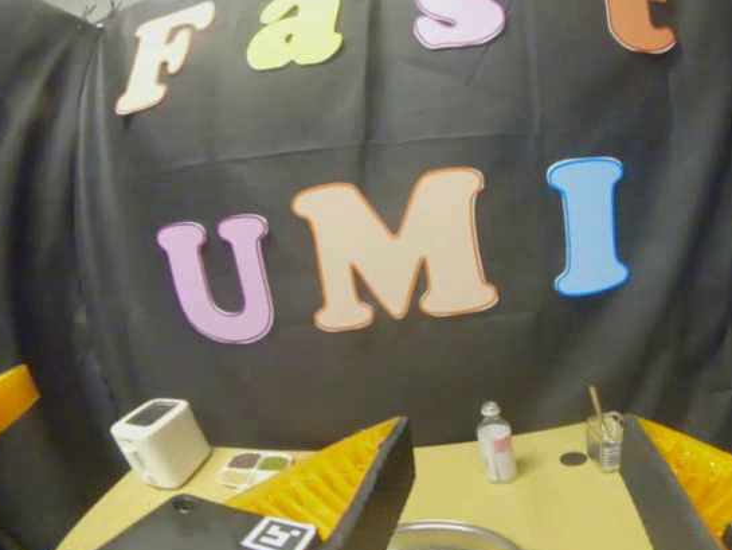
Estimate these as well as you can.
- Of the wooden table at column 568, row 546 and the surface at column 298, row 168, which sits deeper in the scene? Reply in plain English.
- Between the surface at column 298, row 168 and the wooden table at column 568, row 546, the one that lies farther from the camera is the surface at column 298, row 168.
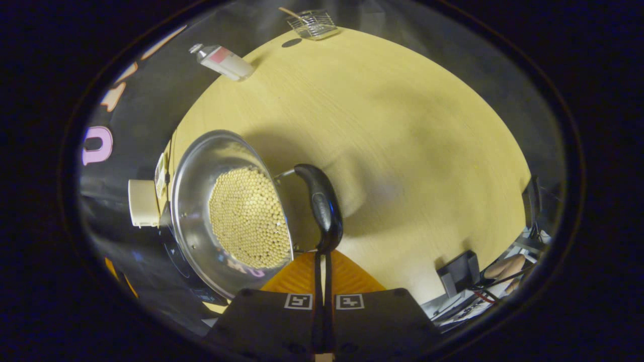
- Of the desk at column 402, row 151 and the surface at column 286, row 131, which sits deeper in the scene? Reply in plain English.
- Between the surface at column 286, row 131 and the desk at column 402, row 151, the one that lies farther from the camera is the surface at column 286, row 131.
